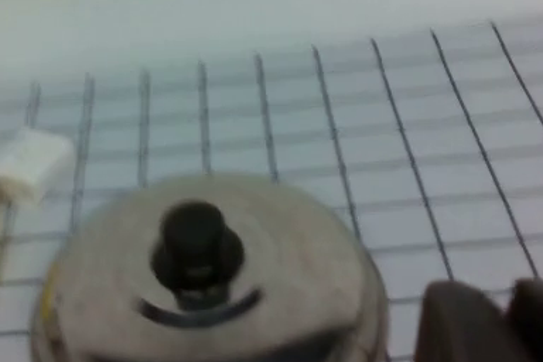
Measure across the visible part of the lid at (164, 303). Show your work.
Physical size: about 21.0 cm
Opposite edges: (37, 305), (386, 302)
Apparent size = sqrt((386 - 37)^2 + (305 - 302)^2) = 349 px
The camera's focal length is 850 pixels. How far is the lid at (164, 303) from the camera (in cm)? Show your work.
Distance from the camera = focal length * physical size / apparent size = 850 * 21.0 / 349 = 51.1 cm
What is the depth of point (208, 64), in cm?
73.8
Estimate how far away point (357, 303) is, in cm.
47.9
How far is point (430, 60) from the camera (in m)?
0.69
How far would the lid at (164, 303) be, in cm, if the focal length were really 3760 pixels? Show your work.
Distance from the camera = focal length * physical size / apparent size = 3760 * 21.0 / 349 = 226.2 cm
